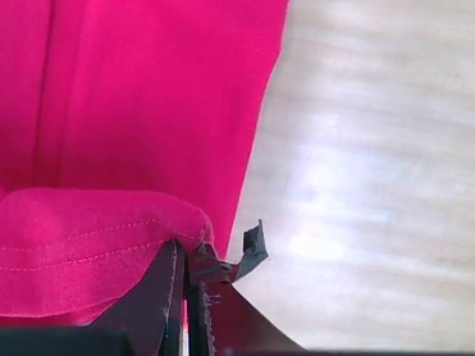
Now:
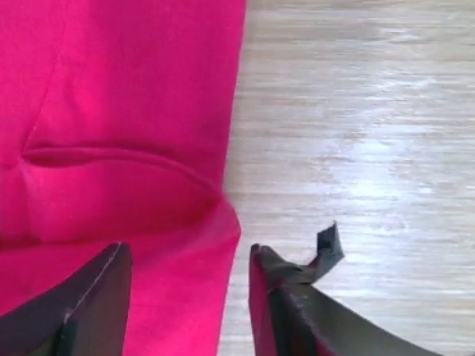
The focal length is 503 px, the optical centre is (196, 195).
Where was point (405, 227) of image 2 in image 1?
out of view
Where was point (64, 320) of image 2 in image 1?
on the gripper
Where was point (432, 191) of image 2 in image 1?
out of view
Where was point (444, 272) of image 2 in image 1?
out of view
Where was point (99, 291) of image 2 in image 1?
on the gripper
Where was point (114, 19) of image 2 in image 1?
out of view
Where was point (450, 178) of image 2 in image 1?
out of view
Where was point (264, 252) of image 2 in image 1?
on the gripper
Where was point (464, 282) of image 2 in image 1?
out of view
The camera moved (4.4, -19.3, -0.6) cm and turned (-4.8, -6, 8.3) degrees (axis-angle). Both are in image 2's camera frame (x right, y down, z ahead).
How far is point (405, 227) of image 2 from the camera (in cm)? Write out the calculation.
In image 1: out of view, so can't triangulate
Estimated depth ≈ 19.9 cm
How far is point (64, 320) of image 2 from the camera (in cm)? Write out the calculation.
In image 1: it moves with the camera, so can't triangulate
Estimated depth ≈ 8.5 cm
